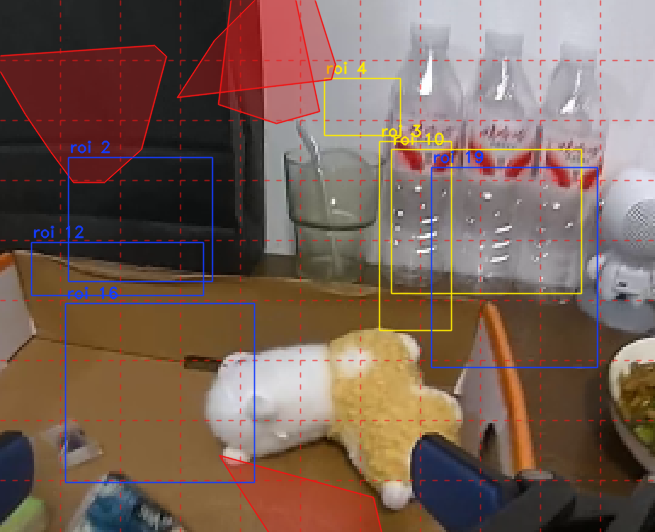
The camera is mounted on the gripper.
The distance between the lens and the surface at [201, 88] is 16in.
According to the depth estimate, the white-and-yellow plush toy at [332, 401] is 12in from the camera.
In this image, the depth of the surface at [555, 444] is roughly 13in.
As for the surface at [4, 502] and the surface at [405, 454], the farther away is the surface at [405, 454].
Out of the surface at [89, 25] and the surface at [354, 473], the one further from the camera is the surface at [89, 25].
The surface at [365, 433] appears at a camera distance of 11in.
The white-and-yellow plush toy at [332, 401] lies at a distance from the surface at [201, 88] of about 10in.
